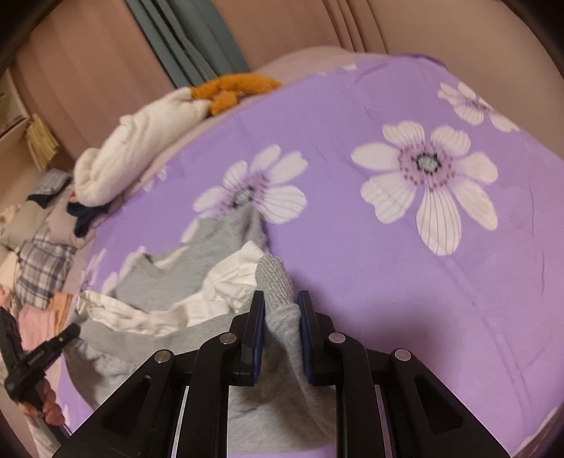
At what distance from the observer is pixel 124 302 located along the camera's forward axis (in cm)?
30.6

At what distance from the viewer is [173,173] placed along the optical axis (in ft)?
1.685

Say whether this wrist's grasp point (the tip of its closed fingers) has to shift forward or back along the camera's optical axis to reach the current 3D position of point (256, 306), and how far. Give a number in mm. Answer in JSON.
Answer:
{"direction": "back", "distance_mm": 28}

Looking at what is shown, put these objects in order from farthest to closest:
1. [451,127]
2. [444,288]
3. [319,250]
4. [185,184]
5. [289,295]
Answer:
[185,184], [451,127], [319,250], [444,288], [289,295]

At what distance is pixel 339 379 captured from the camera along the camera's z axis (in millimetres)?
62

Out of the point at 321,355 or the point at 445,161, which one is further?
the point at 445,161

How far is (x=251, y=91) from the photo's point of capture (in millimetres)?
579

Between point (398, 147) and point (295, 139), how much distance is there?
0.639ft

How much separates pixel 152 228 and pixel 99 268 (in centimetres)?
24.2

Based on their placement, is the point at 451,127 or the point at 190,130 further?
the point at 190,130

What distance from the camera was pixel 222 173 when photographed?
0.424m

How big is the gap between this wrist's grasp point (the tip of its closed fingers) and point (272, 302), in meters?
0.020

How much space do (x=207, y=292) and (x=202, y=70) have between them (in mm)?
1233

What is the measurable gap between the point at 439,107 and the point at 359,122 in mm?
191

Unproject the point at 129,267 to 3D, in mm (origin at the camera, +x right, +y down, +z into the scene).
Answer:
(-320, 52, 376)

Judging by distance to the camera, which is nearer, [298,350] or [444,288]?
[298,350]

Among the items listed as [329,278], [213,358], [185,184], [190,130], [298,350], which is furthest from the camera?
[190,130]

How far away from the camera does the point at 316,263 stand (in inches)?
8.61

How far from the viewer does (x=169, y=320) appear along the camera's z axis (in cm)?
21.2

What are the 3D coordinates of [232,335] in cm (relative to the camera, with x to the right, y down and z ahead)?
(-1.9, 3.6, 7.8)

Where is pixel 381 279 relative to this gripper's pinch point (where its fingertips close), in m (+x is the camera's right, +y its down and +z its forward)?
(0.090, -0.003, 0.052)

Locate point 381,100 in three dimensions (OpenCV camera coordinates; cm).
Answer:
(21.0, -29.9, 35.1)

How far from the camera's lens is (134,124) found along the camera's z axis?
1.538 feet

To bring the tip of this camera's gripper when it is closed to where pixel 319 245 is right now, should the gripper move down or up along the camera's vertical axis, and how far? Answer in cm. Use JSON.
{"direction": "up", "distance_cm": 3.3}

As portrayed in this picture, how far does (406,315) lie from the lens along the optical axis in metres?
0.153

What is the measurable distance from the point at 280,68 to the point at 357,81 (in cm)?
55.7

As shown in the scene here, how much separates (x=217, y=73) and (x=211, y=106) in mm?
590
